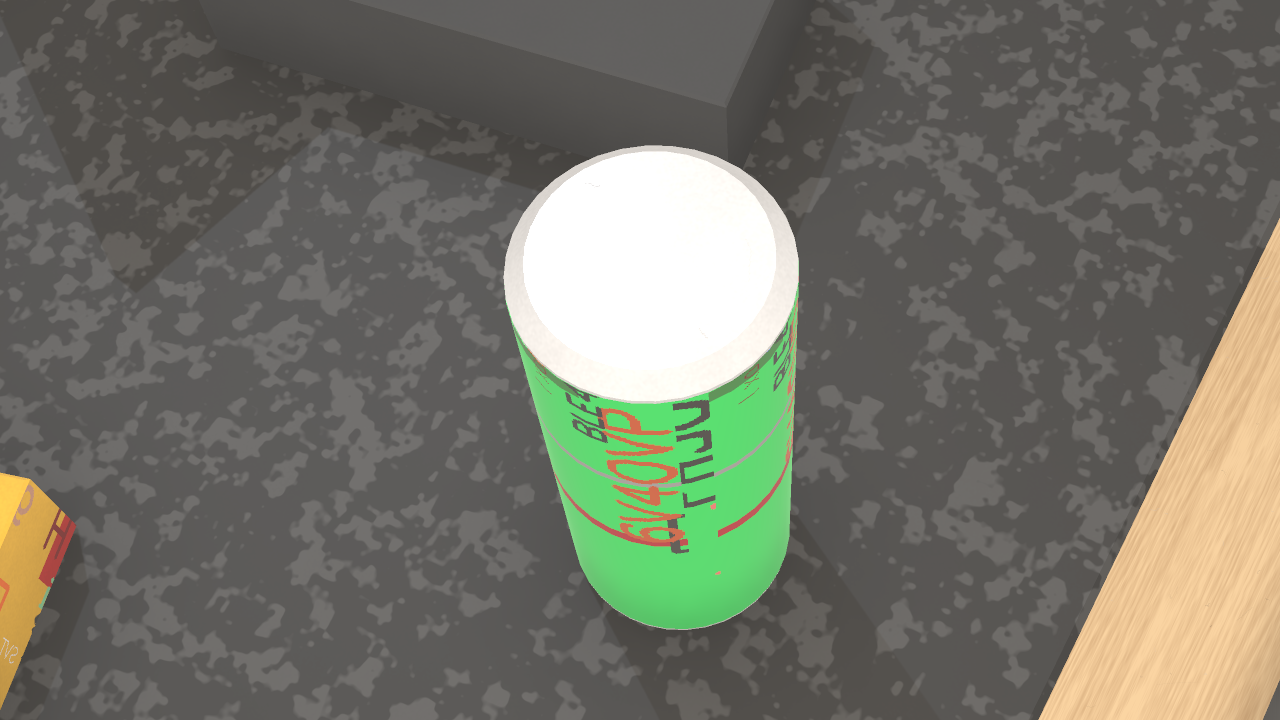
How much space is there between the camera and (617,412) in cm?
29.3

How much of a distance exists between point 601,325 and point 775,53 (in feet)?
0.617

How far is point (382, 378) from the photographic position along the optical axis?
44.0cm

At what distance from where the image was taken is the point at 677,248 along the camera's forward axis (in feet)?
0.972

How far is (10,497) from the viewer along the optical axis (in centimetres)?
39.6

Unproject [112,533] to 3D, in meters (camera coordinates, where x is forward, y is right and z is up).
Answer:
(0.425, -0.134, -0.044)

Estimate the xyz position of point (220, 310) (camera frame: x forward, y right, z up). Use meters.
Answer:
(0.453, -0.114, 0.013)

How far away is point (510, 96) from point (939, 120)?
119 mm

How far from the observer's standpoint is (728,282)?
29.2 centimetres

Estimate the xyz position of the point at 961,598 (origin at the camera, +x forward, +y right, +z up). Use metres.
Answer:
(0.402, 0.077, -0.057)

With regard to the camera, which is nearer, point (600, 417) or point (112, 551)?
point (600, 417)

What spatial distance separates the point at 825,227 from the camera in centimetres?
45.2

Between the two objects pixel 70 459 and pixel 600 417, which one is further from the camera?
pixel 70 459

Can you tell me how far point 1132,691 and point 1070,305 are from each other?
75.3 centimetres

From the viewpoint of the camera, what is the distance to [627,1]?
436 mm

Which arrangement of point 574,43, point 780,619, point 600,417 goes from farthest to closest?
point 574,43 > point 780,619 > point 600,417

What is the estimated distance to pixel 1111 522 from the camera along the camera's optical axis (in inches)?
16.09

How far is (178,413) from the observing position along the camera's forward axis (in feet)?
1.441

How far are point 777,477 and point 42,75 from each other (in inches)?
10.78

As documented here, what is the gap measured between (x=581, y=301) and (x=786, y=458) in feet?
0.254

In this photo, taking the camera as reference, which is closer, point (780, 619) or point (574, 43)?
point (780, 619)

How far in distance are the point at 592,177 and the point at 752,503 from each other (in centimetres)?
8.1

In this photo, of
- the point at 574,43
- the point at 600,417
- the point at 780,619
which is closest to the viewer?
the point at 600,417
